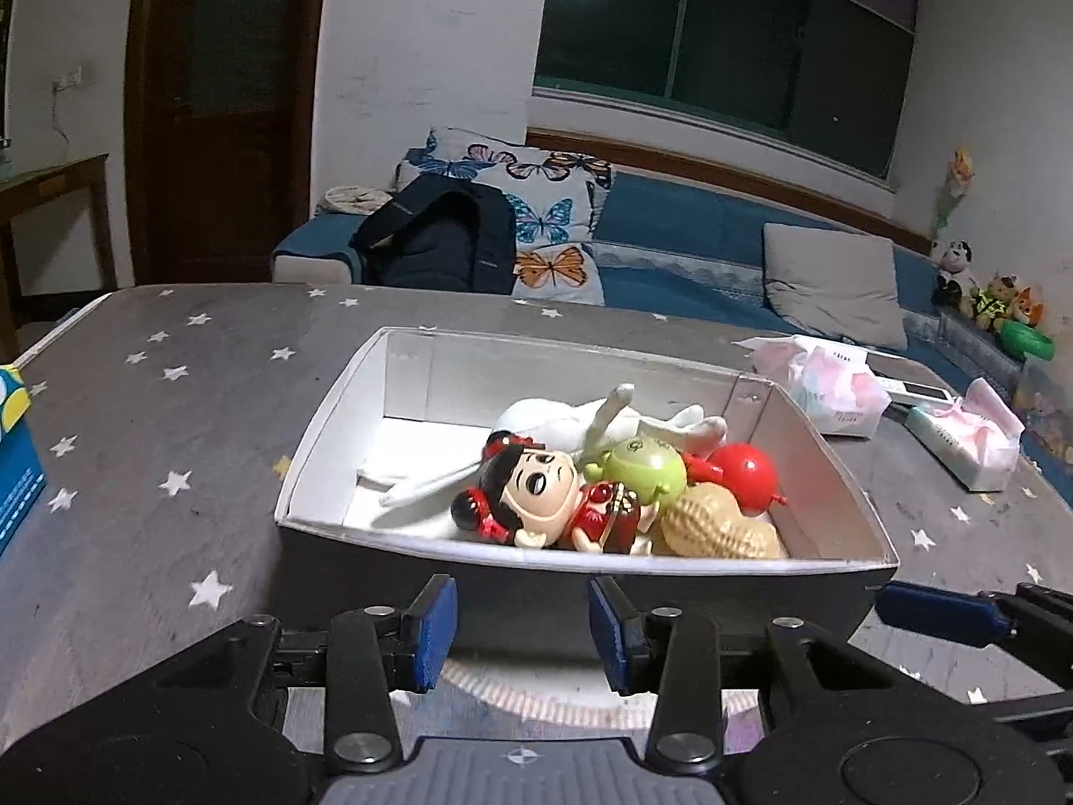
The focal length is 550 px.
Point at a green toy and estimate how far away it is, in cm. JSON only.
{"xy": [651, 466], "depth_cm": 29.7}
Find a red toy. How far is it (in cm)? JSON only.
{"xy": [738, 466], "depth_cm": 31.0}
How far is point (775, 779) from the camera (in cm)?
5.2
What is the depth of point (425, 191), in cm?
114.4
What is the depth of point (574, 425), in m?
0.323
